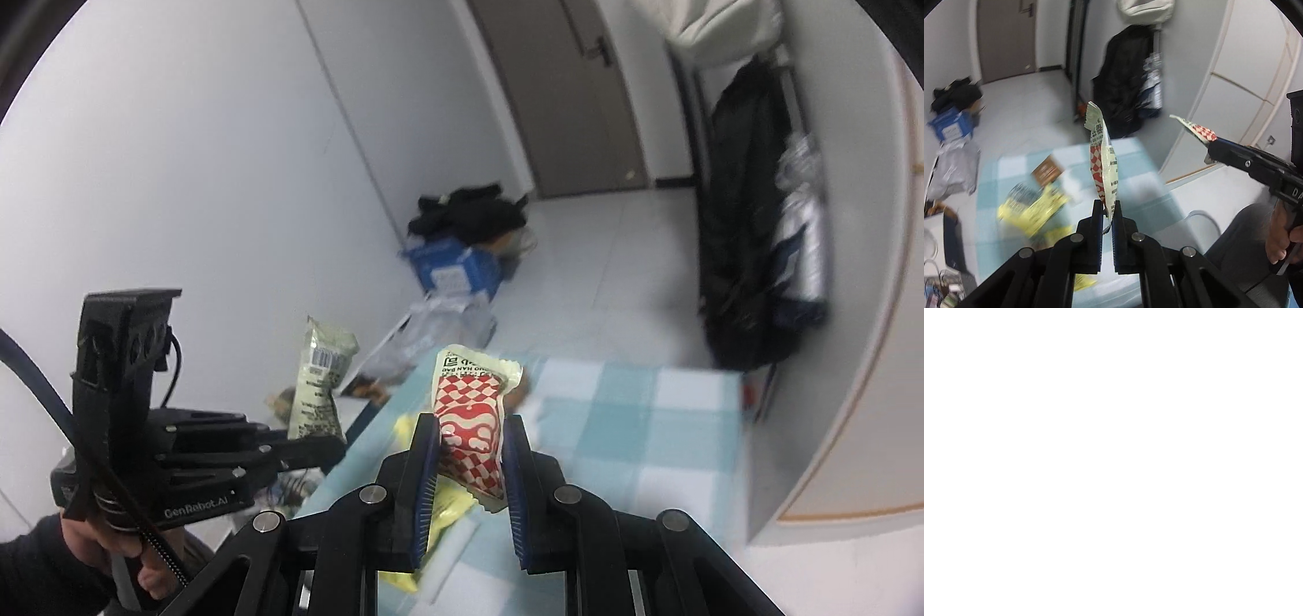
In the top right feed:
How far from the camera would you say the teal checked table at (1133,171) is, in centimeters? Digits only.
39.8
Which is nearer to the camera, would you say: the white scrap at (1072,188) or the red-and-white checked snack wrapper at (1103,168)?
red-and-white checked snack wrapper
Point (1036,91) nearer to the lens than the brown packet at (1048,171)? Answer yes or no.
no
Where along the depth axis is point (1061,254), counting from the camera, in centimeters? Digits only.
6.0
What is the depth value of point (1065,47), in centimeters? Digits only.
192.4
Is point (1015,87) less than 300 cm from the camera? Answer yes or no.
yes
